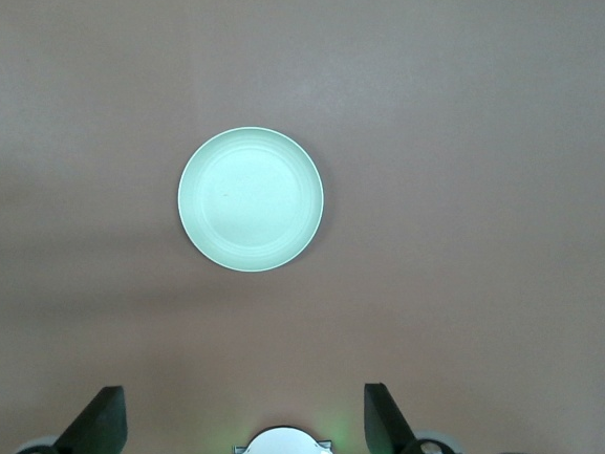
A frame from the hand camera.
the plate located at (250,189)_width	22 centimeters
